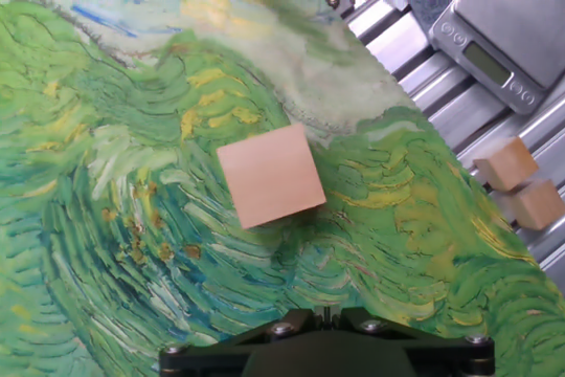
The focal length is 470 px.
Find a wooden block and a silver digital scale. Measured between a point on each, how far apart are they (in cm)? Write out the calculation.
Wooden block: at (268, 168), depth ≈ 31.8 cm
Silver digital scale: at (513, 40), depth ≈ 37.2 cm
Difference across the image ≈ 21.1 cm
Depth difference = 37.2 − 31.8 = 5.4 cm
Distance = √(difference across the image² + depth difference²) = √(21.1² + 5.4²) = 21.8 cm
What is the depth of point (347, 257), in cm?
38.2
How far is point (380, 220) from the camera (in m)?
0.384
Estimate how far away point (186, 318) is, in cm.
37.1
